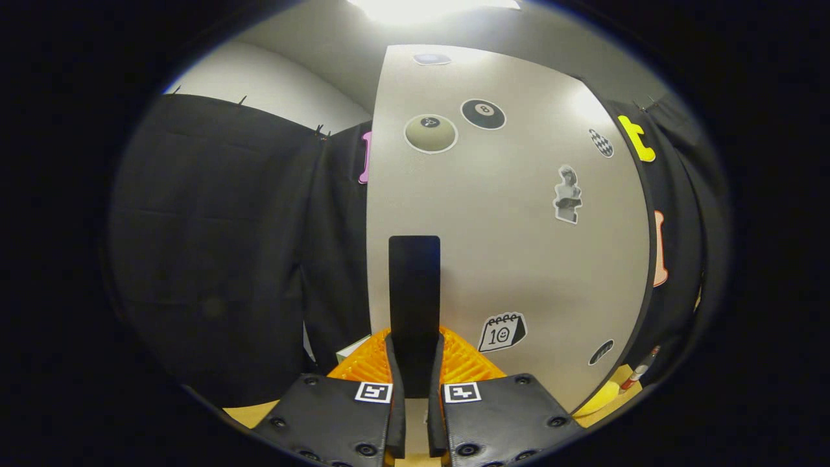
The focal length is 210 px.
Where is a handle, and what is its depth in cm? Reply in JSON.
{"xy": [415, 292], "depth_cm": 13.6}
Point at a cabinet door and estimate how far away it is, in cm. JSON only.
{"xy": [512, 247], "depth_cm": 17.7}
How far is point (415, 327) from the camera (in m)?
0.13
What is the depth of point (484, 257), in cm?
17.7
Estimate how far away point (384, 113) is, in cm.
17.6
